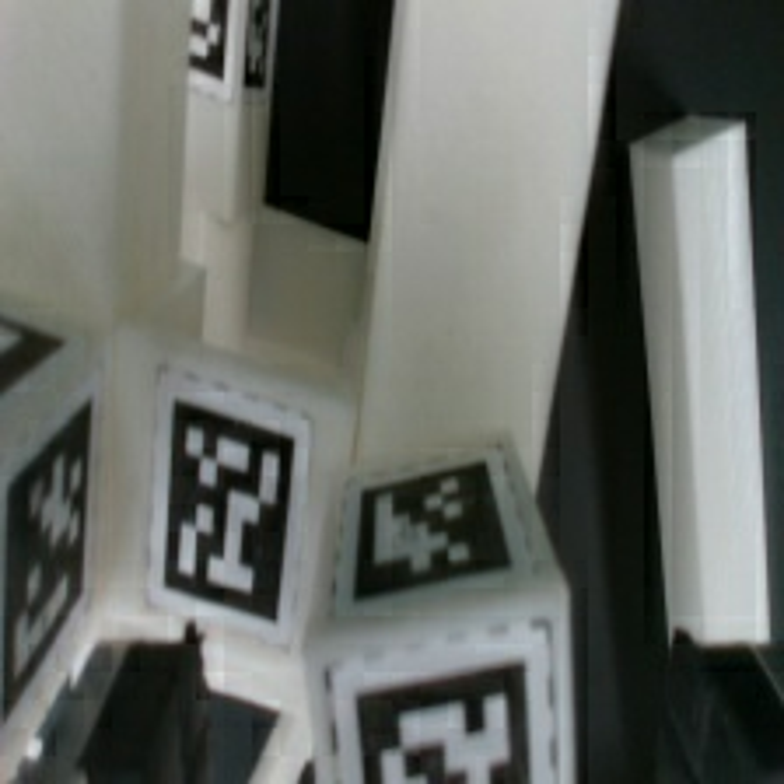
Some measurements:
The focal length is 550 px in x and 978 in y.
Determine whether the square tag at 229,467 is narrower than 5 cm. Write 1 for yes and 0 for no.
1
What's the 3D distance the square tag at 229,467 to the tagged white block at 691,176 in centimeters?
13.1
